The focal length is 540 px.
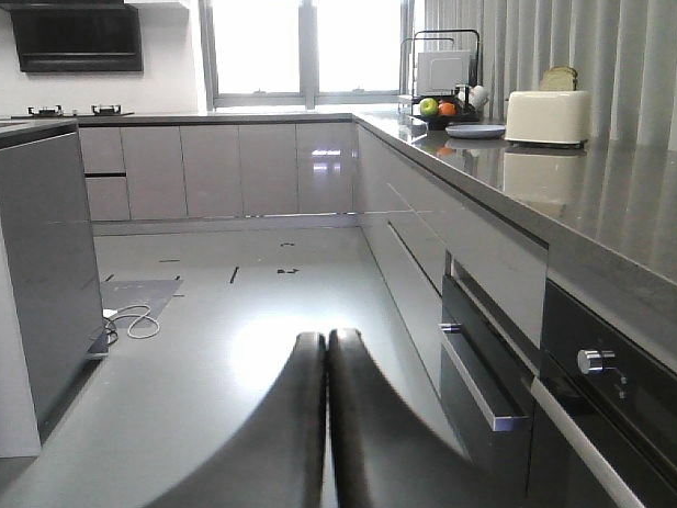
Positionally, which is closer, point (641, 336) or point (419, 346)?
point (641, 336)

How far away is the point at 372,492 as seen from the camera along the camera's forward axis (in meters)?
0.062

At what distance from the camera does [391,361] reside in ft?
6.649

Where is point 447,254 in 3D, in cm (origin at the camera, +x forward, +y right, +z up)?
(146.2, 29.0, 0.0)

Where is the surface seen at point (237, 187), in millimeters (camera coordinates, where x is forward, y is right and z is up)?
(3785, -711, 470)

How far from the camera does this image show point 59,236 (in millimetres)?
1722

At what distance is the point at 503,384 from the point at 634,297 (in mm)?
515

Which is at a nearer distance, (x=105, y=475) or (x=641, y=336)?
(x=641, y=336)

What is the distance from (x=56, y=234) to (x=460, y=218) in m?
1.246

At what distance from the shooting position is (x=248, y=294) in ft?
8.852

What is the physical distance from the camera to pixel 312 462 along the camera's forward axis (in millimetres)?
71

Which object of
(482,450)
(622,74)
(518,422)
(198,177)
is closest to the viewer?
(518,422)

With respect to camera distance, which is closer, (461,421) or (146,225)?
(461,421)

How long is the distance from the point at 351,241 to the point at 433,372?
1.910 m

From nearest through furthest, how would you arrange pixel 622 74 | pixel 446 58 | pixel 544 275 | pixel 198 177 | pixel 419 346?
pixel 544 275, pixel 622 74, pixel 419 346, pixel 446 58, pixel 198 177

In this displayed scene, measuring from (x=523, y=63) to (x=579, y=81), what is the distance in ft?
1.609

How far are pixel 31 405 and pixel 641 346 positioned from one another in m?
1.530

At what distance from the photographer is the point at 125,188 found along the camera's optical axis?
3.694m

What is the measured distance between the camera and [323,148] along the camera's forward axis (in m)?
3.781

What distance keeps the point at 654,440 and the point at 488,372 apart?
0.570 meters

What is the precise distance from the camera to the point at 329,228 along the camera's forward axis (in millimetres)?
3904

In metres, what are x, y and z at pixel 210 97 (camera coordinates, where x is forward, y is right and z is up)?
(4.287, -1.028, 1.257)

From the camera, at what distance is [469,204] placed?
1.228 meters
